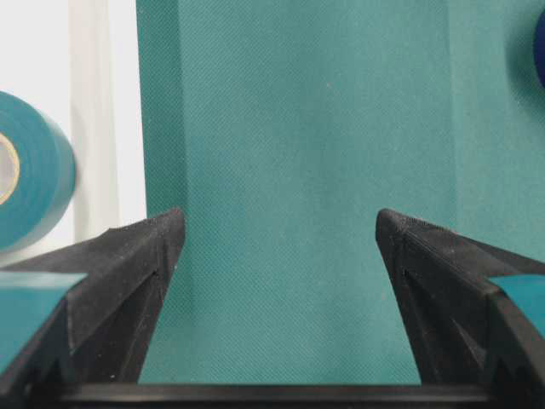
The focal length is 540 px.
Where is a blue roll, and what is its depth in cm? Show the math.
Position in the image: (37, 157)
Endpoints: (37, 111), (37, 239)
Size in the image = 239 − 111 = 128 px
True size ≈ 5.5 cm
Distance = focal length × true size ÷ size in the image = 540 × 5.5 ÷ 128 = 23.2 cm
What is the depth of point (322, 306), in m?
0.238
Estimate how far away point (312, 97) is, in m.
0.247
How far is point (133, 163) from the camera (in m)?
0.205
